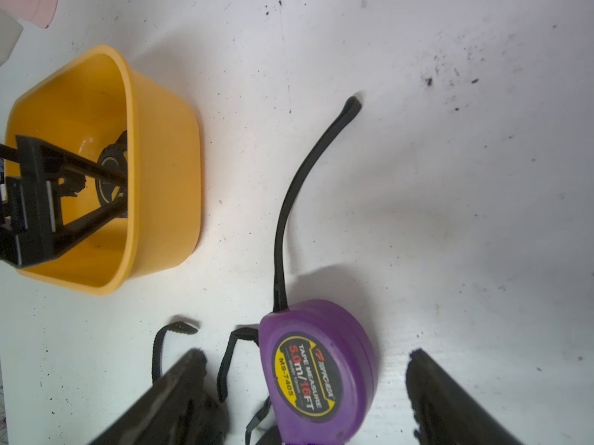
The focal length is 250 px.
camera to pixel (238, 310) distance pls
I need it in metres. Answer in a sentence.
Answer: The depth of pixel (238, 310) is 0.202 metres.
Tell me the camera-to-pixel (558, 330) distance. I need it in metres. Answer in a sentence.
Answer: The camera is separated from pixel (558, 330) by 0.111 metres.
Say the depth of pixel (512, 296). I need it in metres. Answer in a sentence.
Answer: The camera is separated from pixel (512, 296) by 0.119 metres.
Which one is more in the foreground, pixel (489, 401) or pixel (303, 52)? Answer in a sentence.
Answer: Measured from the camera, the closer of pixel (489, 401) and pixel (303, 52) is pixel (489, 401).
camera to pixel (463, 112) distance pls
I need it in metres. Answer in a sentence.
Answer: The depth of pixel (463, 112) is 0.127 metres.
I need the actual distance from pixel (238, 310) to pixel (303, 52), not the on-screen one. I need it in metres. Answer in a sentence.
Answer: As the crow flies, pixel (238, 310) to pixel (303, 52) is 0.185 metres.
